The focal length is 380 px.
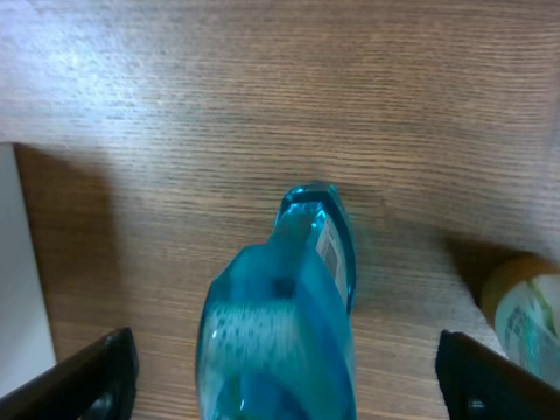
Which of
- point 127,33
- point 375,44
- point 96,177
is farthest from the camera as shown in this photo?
point 96,177

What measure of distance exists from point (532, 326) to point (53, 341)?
0.284m

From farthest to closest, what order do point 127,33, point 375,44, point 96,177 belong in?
point 96,177 > point 127,33 > point 375,44

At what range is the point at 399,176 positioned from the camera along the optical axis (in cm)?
19.4

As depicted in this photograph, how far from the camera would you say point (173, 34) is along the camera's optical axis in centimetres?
19.8

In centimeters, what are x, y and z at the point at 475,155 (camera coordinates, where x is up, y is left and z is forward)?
(2.7, -9.8, 18.5)

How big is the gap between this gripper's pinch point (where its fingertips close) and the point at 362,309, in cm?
13.1

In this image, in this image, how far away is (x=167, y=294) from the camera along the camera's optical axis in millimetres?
237

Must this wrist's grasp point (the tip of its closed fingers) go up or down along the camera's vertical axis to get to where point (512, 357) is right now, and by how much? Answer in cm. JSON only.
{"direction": "down", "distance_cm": 3.0}

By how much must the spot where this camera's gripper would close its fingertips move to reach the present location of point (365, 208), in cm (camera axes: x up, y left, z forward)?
(3.5, -4.2, 10.6)

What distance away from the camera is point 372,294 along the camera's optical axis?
0.698ft

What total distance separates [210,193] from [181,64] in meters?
0.070

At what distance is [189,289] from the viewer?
0.765 feet

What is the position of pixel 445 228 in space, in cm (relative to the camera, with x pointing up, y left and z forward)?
(-1.0, -8.7, 19.6)

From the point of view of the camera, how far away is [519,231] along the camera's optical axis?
0.622 feet

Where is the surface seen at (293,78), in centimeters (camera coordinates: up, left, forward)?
(6.7, -0.7, 19.2)

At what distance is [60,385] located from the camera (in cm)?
6.5

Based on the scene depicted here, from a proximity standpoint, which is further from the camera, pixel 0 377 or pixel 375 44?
pixel 0 377

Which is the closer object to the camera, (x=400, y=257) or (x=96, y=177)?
(x=400, y=257)

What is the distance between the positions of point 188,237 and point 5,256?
0.346 feet

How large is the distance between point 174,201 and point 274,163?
0.063 m

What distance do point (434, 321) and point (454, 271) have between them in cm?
3.2

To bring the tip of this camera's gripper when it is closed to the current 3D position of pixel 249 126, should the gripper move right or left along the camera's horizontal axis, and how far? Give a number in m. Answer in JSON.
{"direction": "left", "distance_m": 0.020}

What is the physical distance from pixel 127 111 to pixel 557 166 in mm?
225

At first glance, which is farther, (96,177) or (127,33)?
(96,177)

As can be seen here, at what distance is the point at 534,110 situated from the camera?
17.5 cm

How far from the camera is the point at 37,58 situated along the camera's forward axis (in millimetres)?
214
